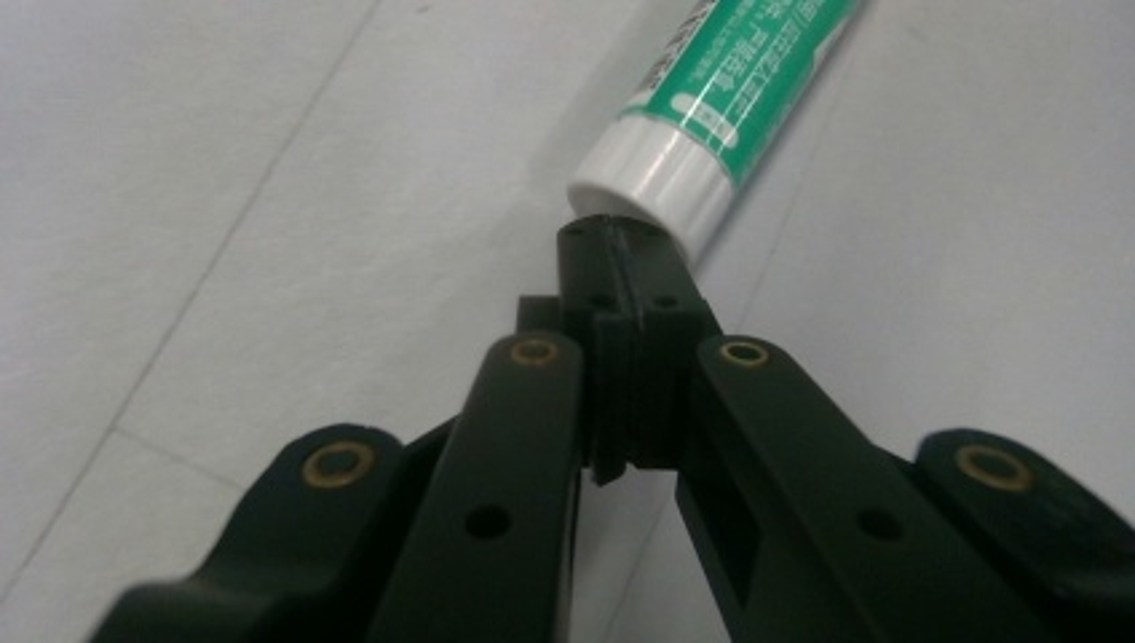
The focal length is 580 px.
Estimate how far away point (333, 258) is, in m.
0.107
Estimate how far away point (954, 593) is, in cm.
4.2
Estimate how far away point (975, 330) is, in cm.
11.9
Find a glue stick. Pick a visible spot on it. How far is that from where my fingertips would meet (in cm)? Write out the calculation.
Where the fingertips would meet: at (593, 296), depth ≈ 10.8 cm
Glue stick: at (665, 170), depth ≈ 9.0 cm
Ahead = object depth − fingertip depth = 9.0 − 10.8 = -1.8 cm
Right of the fingertips ≈ 1.0 cm
Down from the fingertips ≈ -1.9 cm
Straight-line distance = √(ahead² + right² + down²) = √((-1.8)² + 1.0² + (-1.9)²) = 2.8 cm
